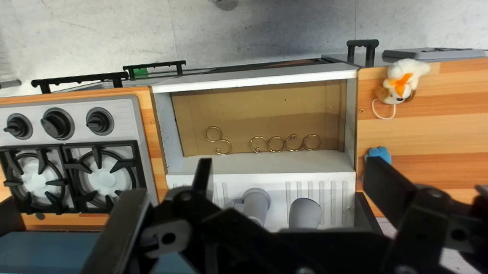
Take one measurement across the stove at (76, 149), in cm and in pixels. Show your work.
Actual span ~ 21.3 cm
Opposite edges: (72, 99), (81, 212)
Span in the image = sqrt((81 - 72)**2 + (212 - 99)**2) = 113 px
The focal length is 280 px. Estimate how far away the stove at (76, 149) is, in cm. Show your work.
Distance = focal length * actual span / span in the image = 280 * 21.3 / 113 = 52.8 cm
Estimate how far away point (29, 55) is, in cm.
112.3
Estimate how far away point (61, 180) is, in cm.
51.2
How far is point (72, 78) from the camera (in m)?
0.547
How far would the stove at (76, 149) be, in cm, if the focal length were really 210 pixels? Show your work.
Distance = focal length * actual span / span in the image = 210 * 21.3 / 113 = 39.6 cm
